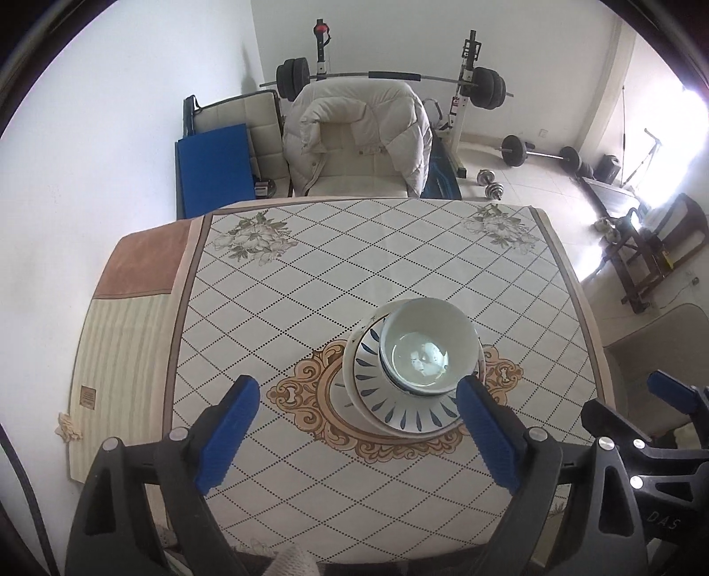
(1) Quick one: depth of the barbell rack at pixel (465, 80)? No need to be exact. Reply in plain English.
Solution: The barbell rack at pixel (465, 80) has a depth from the camera of 1306 mm.
(2) Which of these is closer to the viewer: the table at pixel (310, 275) or the white padded jacket at pixel (359, 138)? Reply in plain English.
Solution: For the table at pixel (310, 275) versus the white padded jacket at pixel (359, 138), closer to the camera is the table.
(3) How far is the blue mat at pixel (217, 169) from where the picture was taken? No need to be exact. Reply in plain English.
Solution: The blue mat at pixel (217, 169) lies at roughly 877 mm from the camera.
